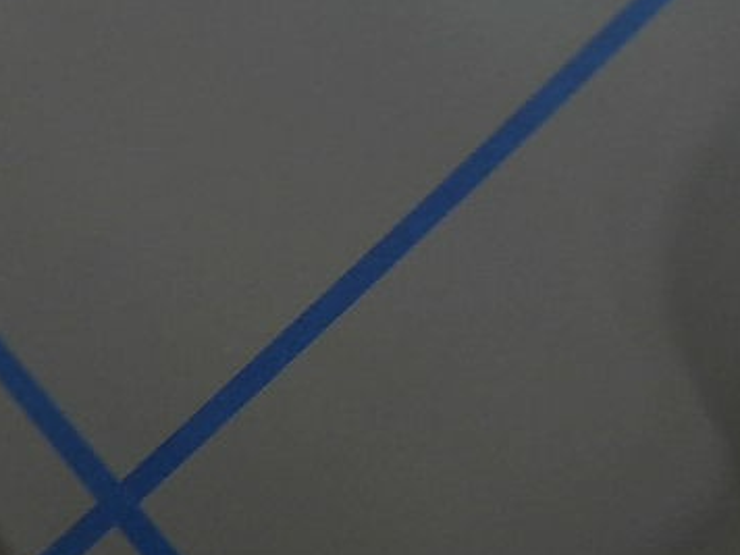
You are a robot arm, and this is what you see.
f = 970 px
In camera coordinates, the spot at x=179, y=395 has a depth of 34.3 cm.
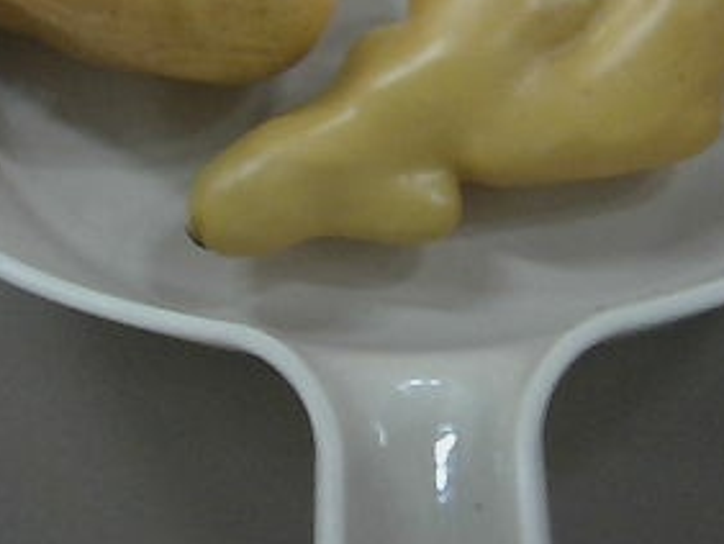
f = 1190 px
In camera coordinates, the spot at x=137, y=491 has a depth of 23.8 cm.
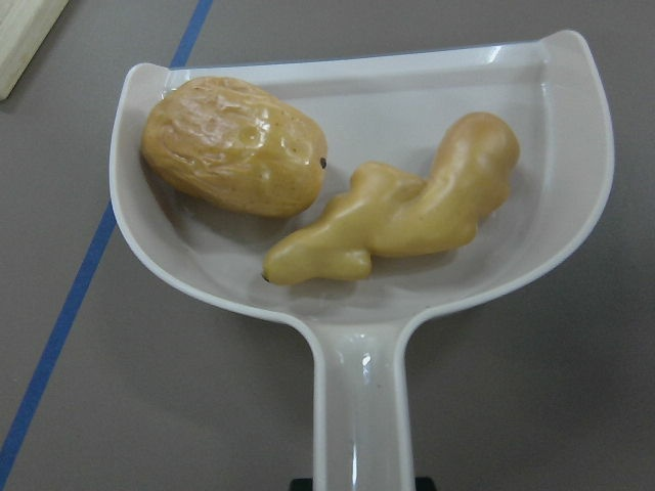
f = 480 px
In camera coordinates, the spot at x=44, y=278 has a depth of 27.9 cm.
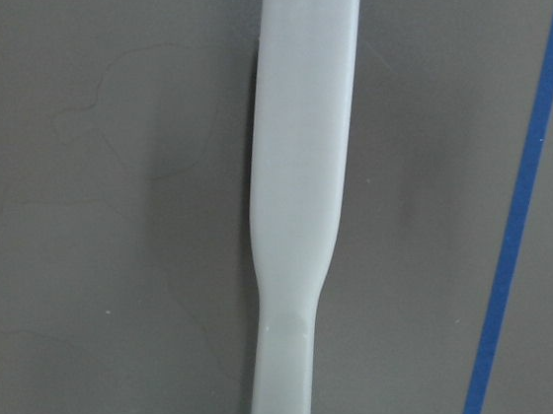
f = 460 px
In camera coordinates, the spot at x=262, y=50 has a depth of 18.7 cm.
